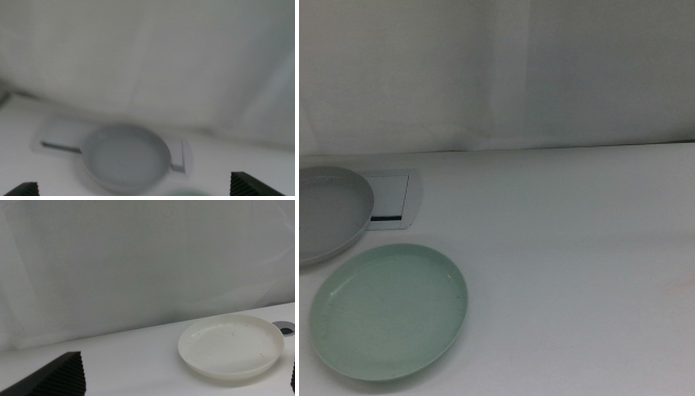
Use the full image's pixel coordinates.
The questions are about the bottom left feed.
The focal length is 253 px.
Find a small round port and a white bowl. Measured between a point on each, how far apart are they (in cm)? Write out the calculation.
Small round port: at (286, 328), depth ≈ 48.4 cm
White bowl: at (230, 344), depth ≈ 46.0 cm
Difference in the image plane ≈ 11.5 cm
Depth difference = 48.4 - 46.0 = 2.4 cm
Total distance = sqrt(difference in the image plane^2 + depth difference^2) = sqrt(11.5^2 + 2.4^2) = 11.7 cm
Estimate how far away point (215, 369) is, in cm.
40.5
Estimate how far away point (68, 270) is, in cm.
52.8
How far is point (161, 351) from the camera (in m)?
0.486
